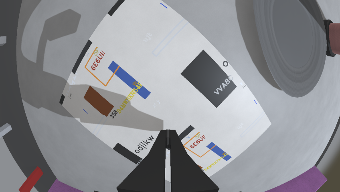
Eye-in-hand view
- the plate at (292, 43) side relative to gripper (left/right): Right
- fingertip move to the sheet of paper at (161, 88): 0 inches left / 2 inches up / 1 inch forward
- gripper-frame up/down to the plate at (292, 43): 5 inches up
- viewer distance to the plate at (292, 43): 5 inches
